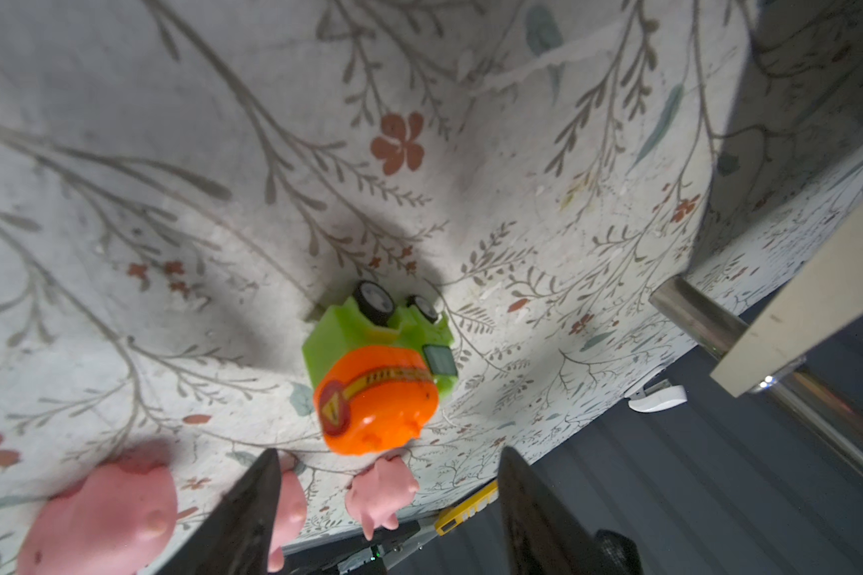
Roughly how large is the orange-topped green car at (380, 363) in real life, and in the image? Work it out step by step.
Actual span ≈ 4.3 cm
Edges: (311, 380), (450, 348)
Span in the image = √((450 − 311)² + (380 − 348)²) = 143 px
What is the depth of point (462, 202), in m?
0.096
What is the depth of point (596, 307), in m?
0.196
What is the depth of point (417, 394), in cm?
8.0
